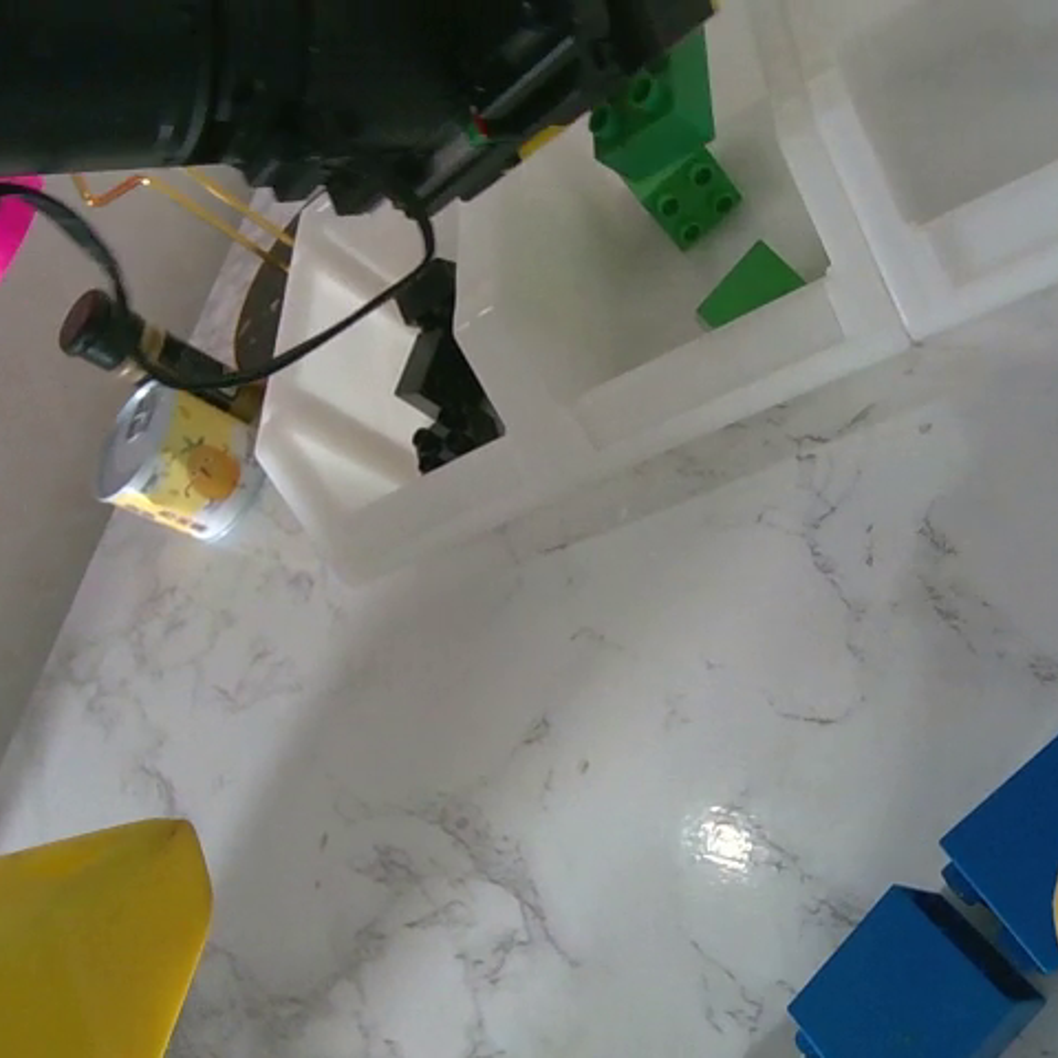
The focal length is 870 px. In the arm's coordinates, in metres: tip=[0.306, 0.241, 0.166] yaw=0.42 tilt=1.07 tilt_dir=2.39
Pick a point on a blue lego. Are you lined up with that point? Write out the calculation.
Blue lego: pixel (1008, 847)
Going straight down, the gripper lands at: (980, 947)
Offset right in the picture ~ 0.011 m
Offset up in the picture ~ 0.019 m
Picture right, in the arm's axes = (cos(yaw), sin(yaw)) = (cos(0.42), sin(0.42)) = (0.913, 0.408)
Picture up, in the arm's axes = (-sin(yaw), cos(yaw)) = (-0.408, 0.913)
Move = offset right * picture right + offset up * picture up = 0.011 * (0.913, 0.408) + 0.019 * (-0.408, 0.913) = (0.002, 0.022) m
Target = tip + move = (0.306, 0.241) + (0.002, 0.022) = (0.308, 0.263) m
Length of the move = sqrt(0.002**2 + 0.022**2) = 0.022 m
Lined up (within 0.02 m)? 0.022 >= 0.02, so no
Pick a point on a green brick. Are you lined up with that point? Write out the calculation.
Green brick: pixel (655, 122)
Going straight down, the gripper lands at: (980, 947)
Offset right in the picture ~ -0.038 m
Offset up in the picture ~ 0.233 m
Picture right, in the arm's axes = (cos(yaw), sin(yaw)) = (cos(0.42), sin(0.42)) = (0.913, 0.408)
Picture up, in the arm's axes = (-sin(yaw), cos(yaw)) = (-0.408, 0.913)
Move = offset right * picture right + offset up * picture up = -0.038 * (0.913, 0.408) + 0.233 * (-0.408, 0.913) = (-0.130, 0.197) m
Target = tip + move = (0.306, 0.241) + (-0.130, 0.197) = (0.176, 0.438) m
Length of the move = sqrt((-0.130)**2 + 0.197**2) = 0.236 m
Lined up (within 0.02 m)? 0.236 >= 0.02, so no
